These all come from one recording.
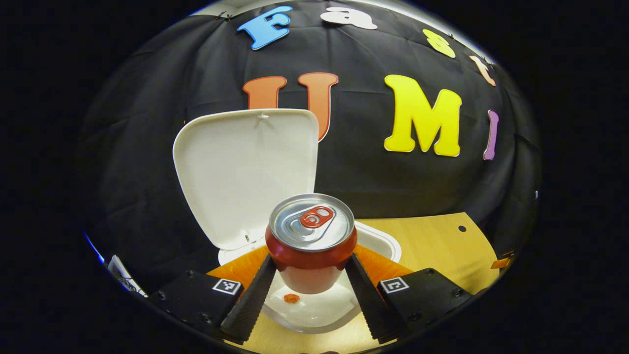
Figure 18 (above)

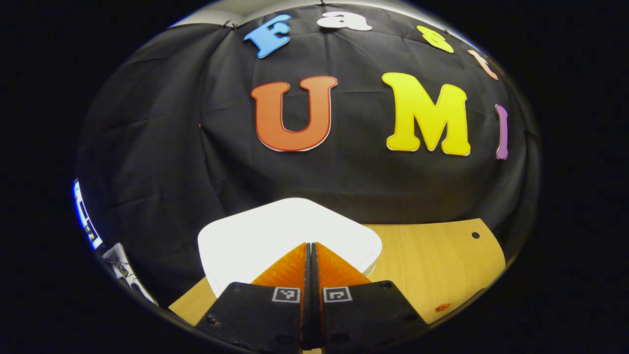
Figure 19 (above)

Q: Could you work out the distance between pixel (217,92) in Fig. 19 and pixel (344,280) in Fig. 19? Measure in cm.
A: It comes to 79.0cm.
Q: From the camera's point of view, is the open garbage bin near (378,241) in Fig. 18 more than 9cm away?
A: Yes
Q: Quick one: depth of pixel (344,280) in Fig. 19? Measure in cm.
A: 8.1cm from the camera.
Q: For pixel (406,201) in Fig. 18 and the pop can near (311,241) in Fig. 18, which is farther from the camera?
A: Pixel (406,201) in Fig. 18 is farther.
